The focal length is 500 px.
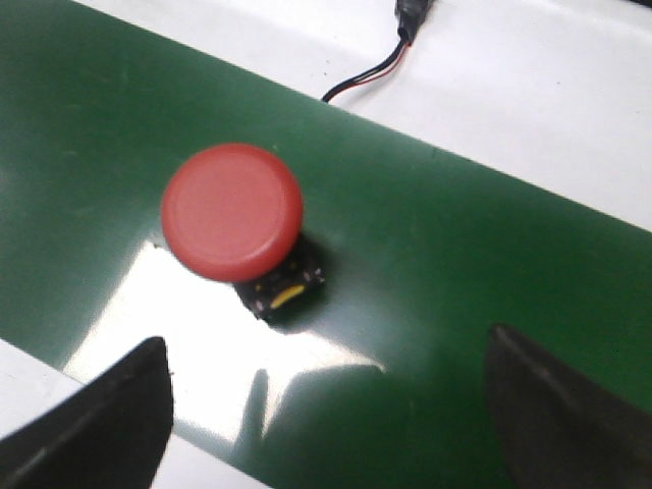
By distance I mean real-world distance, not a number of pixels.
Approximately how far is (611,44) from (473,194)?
17.9 centimetres

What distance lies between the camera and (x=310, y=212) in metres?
0.211

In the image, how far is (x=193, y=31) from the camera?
0.322 meters

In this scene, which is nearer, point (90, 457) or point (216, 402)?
point (90, 457)

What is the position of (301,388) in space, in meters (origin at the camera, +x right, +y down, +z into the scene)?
(-0.008, 0.059, 0.191)

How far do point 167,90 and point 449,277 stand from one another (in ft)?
0.493

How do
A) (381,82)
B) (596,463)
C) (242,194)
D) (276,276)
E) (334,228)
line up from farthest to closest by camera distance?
(381,82)
(334,228)
(276,276)
(242,194)
(596,463)

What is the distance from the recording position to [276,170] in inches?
5.35

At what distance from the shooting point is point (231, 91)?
228 mm

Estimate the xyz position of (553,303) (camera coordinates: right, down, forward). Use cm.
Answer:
(8.9, 2.7, 19.5)

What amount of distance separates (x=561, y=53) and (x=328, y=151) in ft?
0.602

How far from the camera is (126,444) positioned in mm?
93

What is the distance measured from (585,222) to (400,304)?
0.267 feet

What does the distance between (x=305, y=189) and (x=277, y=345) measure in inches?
2.58

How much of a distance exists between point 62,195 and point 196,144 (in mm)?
61

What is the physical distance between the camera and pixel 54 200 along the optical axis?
8.56 inches

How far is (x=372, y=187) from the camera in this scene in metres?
0.212

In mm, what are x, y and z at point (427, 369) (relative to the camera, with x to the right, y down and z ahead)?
(40, 52, 191)

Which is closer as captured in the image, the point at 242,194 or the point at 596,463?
the point at 596,463

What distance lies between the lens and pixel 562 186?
282mm

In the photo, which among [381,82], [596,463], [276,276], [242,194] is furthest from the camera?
[381,82]

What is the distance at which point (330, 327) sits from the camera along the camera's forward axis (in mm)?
197

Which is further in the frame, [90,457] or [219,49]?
[219,49]
